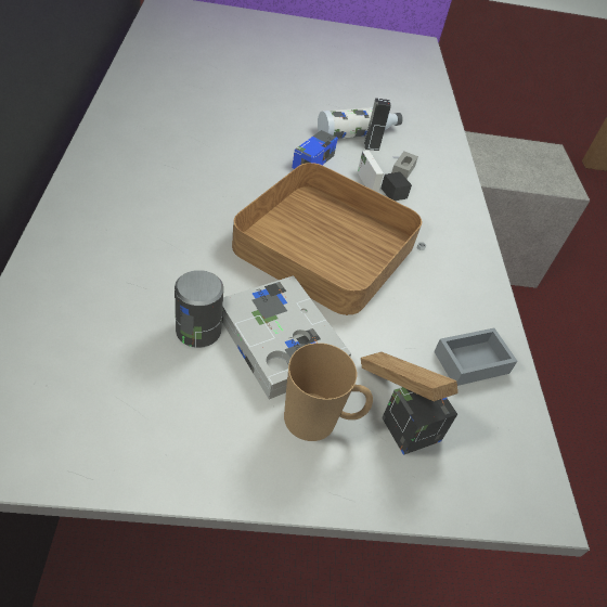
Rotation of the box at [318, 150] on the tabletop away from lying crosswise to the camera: 57 deg
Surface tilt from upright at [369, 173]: 1 deg
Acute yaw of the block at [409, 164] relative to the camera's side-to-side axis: 64 deg
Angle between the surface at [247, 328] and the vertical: 90 deg
